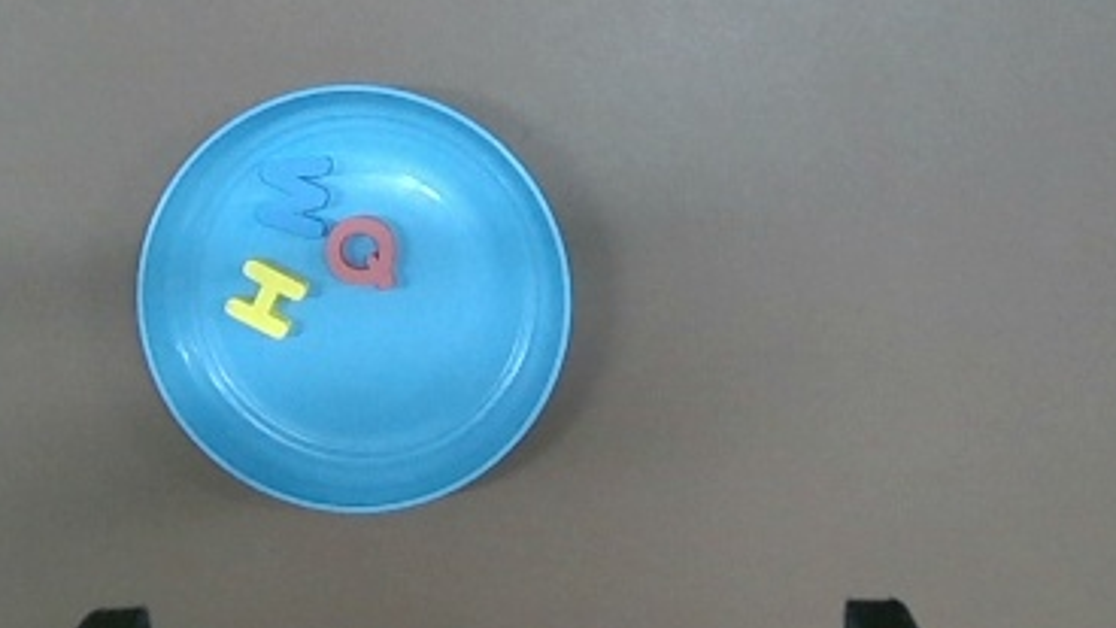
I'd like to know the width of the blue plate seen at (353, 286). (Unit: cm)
around 19.7 centimeters
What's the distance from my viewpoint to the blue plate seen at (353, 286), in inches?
around 21.7 inches
